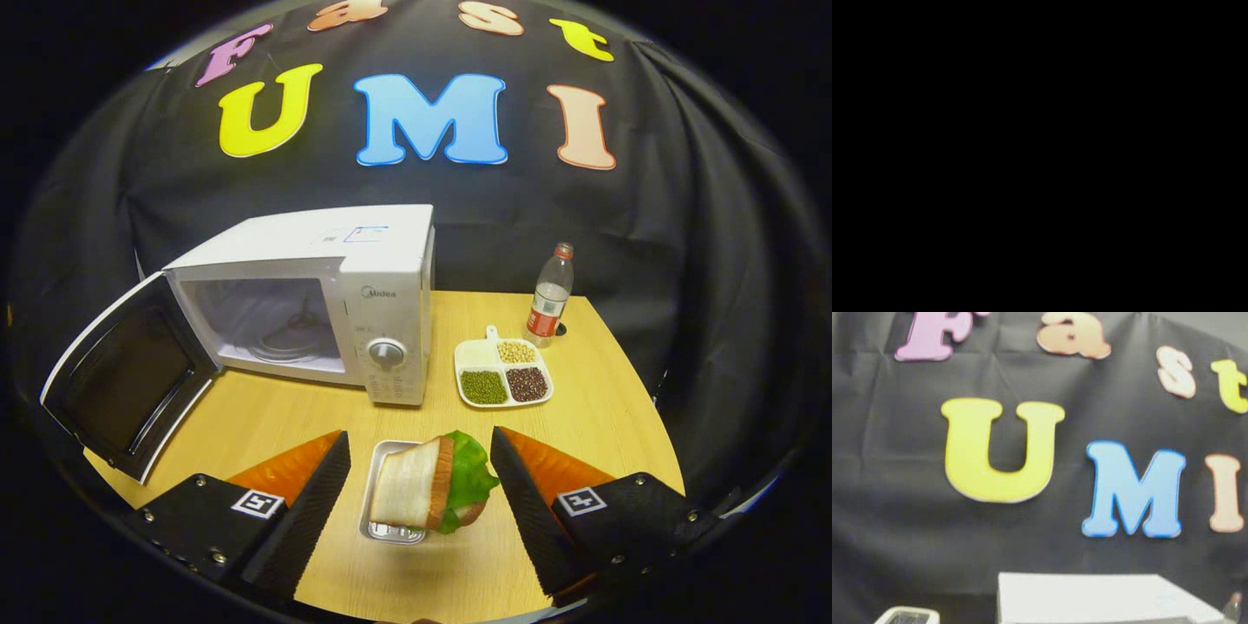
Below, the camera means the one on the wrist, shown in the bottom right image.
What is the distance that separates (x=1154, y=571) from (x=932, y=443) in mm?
825

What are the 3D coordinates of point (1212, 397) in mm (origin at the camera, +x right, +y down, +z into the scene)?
(683, -356, 1080)

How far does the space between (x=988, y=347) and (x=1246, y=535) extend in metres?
1.19

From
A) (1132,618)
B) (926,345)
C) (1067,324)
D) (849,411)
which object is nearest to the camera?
(1132,618)

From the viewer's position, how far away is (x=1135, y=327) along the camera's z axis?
104.1 centimetres

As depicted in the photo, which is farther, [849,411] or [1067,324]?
[1067,324]

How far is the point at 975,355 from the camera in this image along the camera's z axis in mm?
909

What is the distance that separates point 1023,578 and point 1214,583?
75.9 centimetres

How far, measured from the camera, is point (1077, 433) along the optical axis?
3.097 ft

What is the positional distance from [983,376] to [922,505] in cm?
46.8

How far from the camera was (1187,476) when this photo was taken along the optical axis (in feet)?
3.31

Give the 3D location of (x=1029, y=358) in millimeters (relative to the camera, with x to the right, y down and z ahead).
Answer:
(-23, -403, 943)

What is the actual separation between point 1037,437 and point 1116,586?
19.99 inches

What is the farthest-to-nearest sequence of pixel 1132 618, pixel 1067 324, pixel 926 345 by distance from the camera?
1. pixel 1067 324
2. pixel 926 345
3. pixel 1132 618

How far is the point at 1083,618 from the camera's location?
45.8 cm

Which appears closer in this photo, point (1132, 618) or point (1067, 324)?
point (1132, 618)

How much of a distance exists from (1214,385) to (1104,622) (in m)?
1.12

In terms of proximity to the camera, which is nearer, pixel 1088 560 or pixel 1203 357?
pixel 1088 560

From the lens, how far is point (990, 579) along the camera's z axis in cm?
79.3

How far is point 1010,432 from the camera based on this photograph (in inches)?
35.14

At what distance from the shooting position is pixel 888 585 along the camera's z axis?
2.351 feet

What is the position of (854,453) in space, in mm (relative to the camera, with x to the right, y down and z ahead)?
(-502, -69, 753)

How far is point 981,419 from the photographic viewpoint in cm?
87.2
